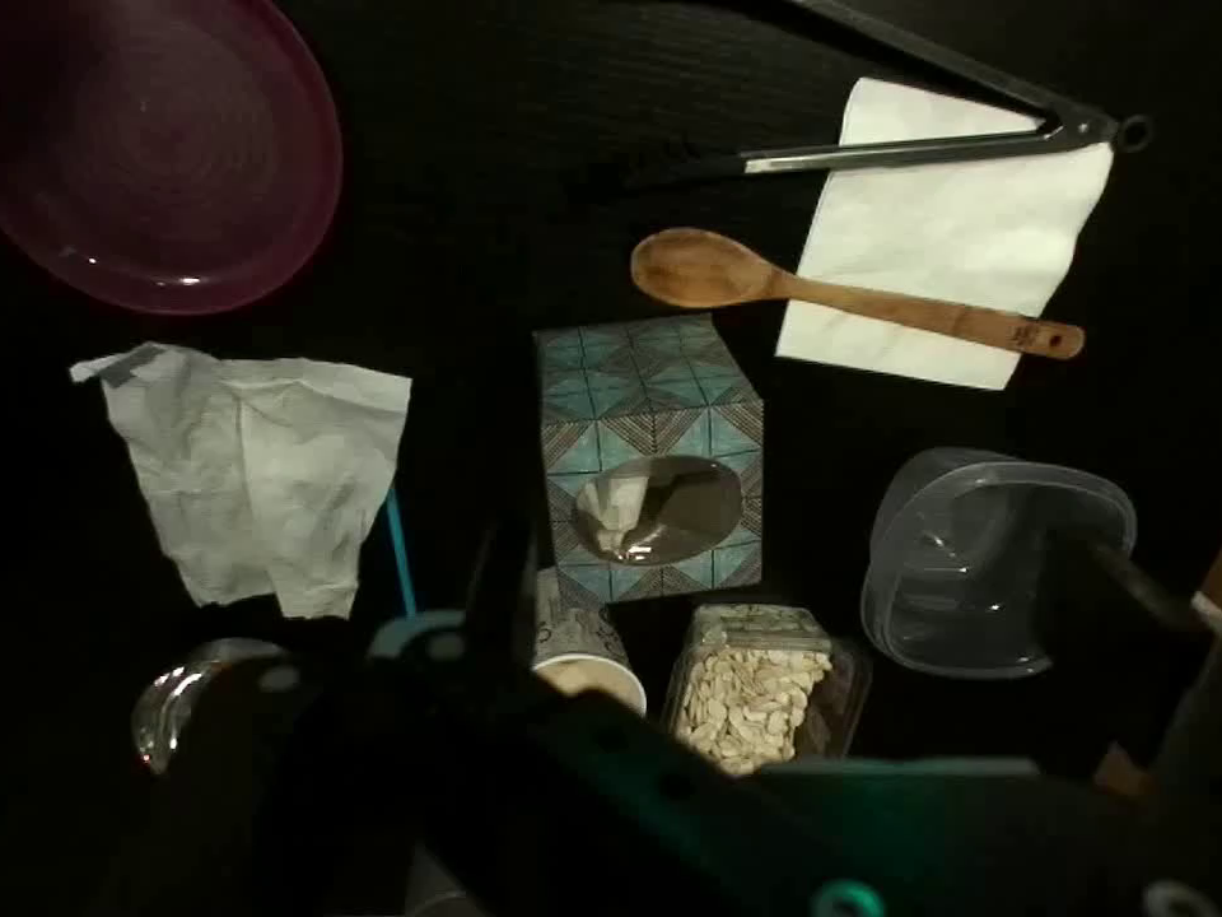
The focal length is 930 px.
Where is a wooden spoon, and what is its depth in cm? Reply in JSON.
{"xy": [703, 268], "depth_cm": 55.1}
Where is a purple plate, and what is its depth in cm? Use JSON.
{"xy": [167, 140], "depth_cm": 48.9}
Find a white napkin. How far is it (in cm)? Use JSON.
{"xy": [941, 229], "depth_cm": 56.1}
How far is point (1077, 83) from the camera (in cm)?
52.9
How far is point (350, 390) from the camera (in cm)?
55.2
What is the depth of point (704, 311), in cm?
57.1
